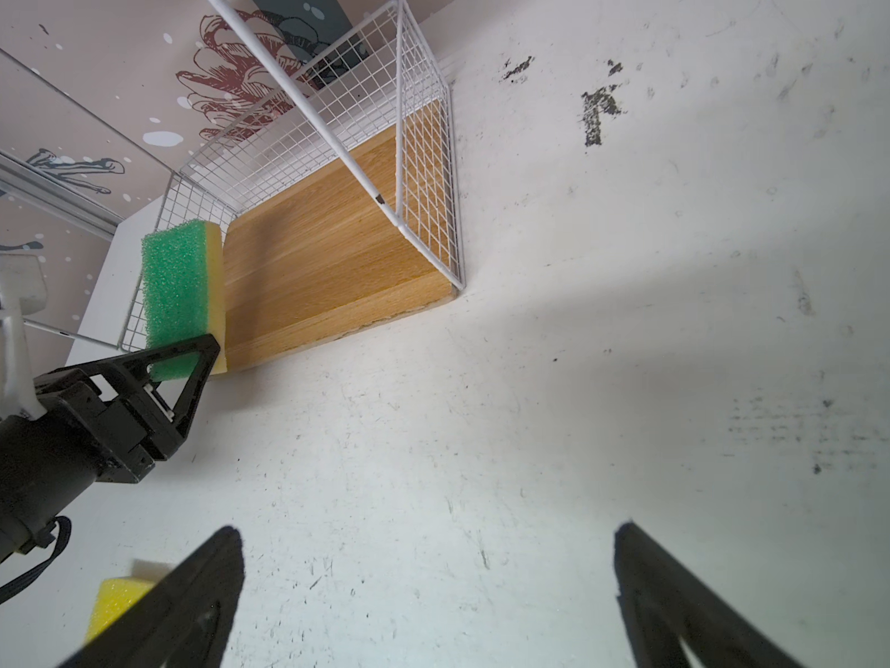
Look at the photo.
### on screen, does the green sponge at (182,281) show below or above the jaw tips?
Above.

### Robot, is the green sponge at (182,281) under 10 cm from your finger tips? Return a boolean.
False

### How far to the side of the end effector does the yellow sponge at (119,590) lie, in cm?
25.5 cm to the left.

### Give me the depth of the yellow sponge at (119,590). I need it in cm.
Roughly 31.2 cm.

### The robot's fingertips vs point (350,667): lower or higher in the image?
Higher.

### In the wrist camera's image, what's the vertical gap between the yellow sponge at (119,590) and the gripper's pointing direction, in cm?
23.5 cm down.

